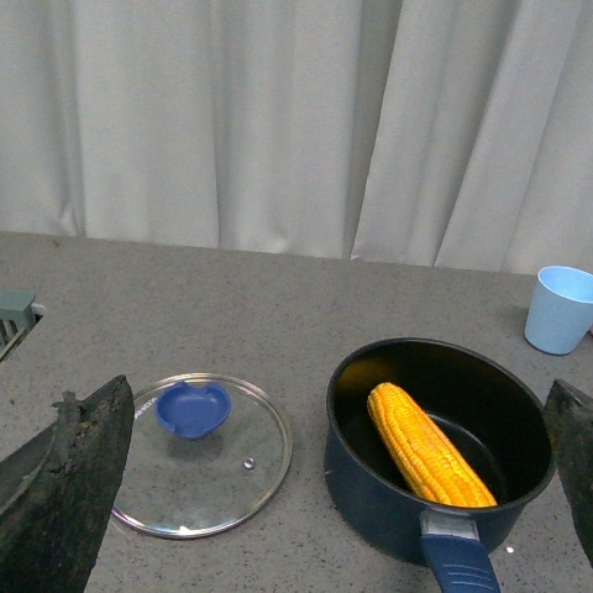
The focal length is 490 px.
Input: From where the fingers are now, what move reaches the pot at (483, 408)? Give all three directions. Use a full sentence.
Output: Expressed in the hand's own frame, the displacement to the pot at (483, 408) is 15.9 cm right, 22.6 cm down and 24.7 cm forward.
